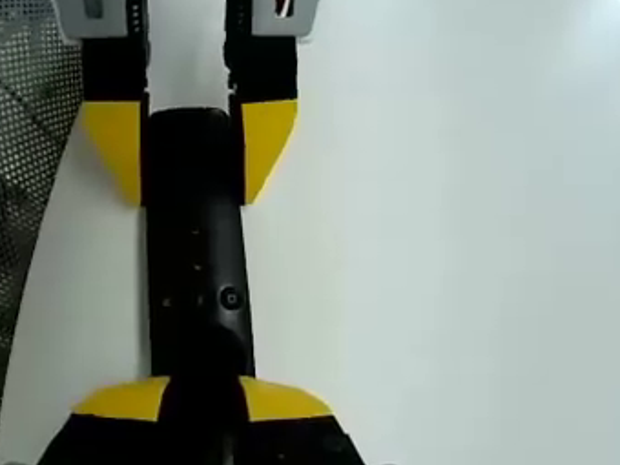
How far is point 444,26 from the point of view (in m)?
0.247

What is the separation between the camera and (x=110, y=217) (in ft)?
0.478

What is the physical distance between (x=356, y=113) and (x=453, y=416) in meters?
0.156

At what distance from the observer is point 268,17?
11.3 cm

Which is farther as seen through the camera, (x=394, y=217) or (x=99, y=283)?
(x=394, y=217)

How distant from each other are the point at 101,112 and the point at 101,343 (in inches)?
3.49

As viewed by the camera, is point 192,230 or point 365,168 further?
point 365,168

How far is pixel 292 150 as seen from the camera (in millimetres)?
177

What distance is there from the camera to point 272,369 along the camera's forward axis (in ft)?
0.473

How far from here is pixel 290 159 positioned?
0.576 ft

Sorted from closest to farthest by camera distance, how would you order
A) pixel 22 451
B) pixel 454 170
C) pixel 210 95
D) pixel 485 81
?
pixel 22 451
pixel 210 95
pixel 454 170
pixel 485 81

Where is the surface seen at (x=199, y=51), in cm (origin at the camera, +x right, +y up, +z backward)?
(-5.6, 9.8, -18.5)

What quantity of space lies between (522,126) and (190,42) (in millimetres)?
221

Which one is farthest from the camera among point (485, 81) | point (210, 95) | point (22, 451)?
point (485, 81)

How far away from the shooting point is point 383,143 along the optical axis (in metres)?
0.192

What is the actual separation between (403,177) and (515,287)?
8.6 centimetres

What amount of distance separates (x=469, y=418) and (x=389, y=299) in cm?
7.4

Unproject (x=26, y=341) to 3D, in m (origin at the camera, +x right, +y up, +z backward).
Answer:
(-0.110, -0.048, -0.120)

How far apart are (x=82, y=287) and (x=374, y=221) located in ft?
0.426

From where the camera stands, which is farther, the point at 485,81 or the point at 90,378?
the point at 485,81

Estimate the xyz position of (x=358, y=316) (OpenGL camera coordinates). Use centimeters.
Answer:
(2.1, -3.5, -16.0)

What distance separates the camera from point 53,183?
0.144m

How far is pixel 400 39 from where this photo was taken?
0.744 ft
